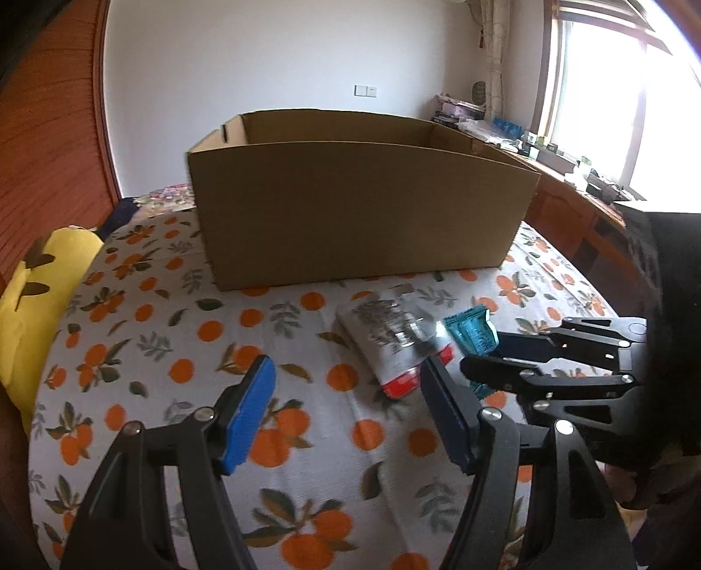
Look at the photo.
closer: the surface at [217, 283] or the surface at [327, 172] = surface at [327, 172]
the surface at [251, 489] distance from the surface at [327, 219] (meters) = 0.181
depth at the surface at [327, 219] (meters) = 0.190
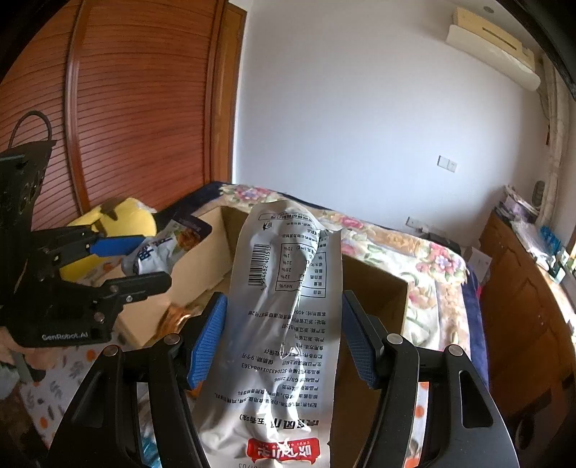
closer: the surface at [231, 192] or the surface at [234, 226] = surface at [234, 226]
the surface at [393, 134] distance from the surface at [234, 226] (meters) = 1.646
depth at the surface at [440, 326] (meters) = 0.606
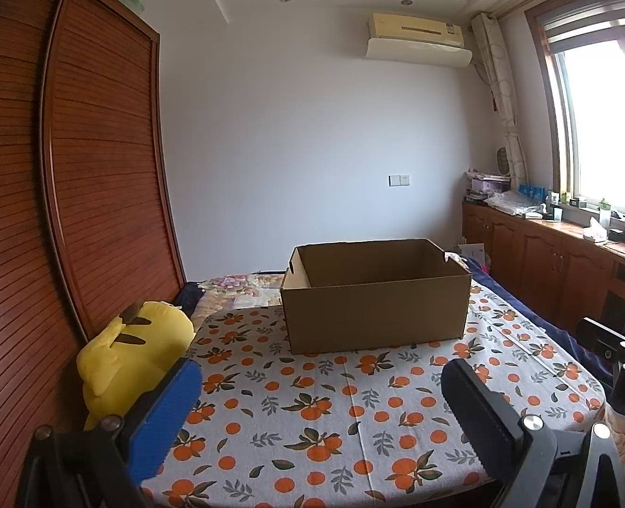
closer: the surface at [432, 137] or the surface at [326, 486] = surface at [326, 486]
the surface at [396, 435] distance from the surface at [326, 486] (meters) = 0.104
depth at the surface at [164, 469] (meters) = 0.235
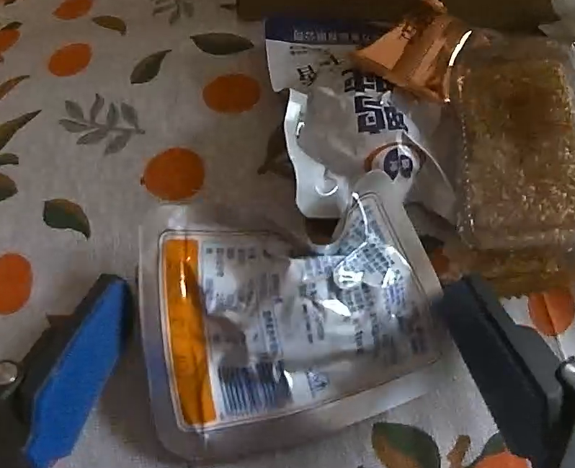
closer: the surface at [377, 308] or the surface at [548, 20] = surface at [377, 308]
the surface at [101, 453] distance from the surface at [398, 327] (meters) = 0.086
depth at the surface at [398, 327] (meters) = 0.111
